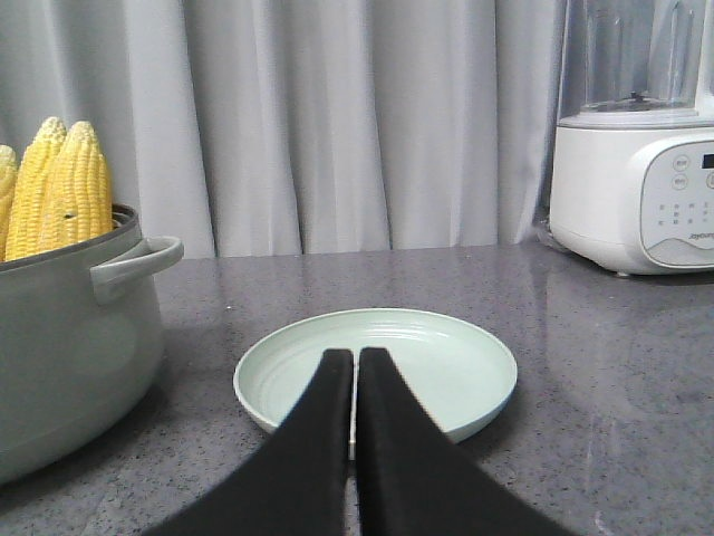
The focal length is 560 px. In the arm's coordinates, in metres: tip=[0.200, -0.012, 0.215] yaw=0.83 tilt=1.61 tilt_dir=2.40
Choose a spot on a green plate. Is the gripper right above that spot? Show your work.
Green plate: at (446, 362)
Spot straight below the gripper: below the image
Offset right in the image ≈ 0.064 m
Offset up in the image ≈ 0.270 m
Image right, in the arm's axes = (cos(yaw), sin(yaw)) = (cos(0.83), sin(0.83)) = (0.675, 0.738)
Image up, in the arm's axes = (-sin(yaw), cos(yaw)) = (-0.738, 0.675)
Move = offset right × image right + offset up × image up = 0.064 × (0.675, 0.738) + 0.270 × (-0.738, 0.675) = (-0.156, 0.229) m
Target = tip + move = (0.200, -0.012) + (-0.156, 0.229) = (0.044, 0.217) m
Length of the move = √((-0.156)² + 0.229²) = 0.277 m
Lined up (within 0.02 m)? 0.277 ≥ 0.02, so no
